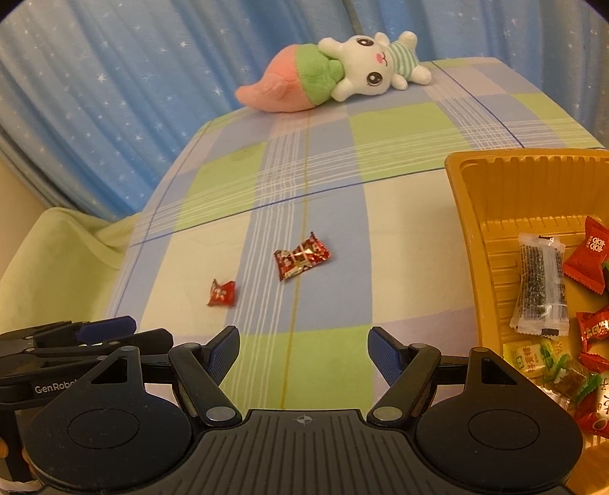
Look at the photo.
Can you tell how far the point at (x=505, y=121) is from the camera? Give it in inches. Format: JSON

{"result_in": 11.5}

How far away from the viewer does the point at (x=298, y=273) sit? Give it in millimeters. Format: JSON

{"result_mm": 281}

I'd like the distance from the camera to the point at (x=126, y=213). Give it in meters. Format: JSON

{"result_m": 1.107}

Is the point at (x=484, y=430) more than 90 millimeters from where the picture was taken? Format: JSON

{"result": false}

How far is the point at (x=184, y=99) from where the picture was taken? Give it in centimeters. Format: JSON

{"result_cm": 69.0}

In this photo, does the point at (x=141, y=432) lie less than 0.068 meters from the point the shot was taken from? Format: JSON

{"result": true}

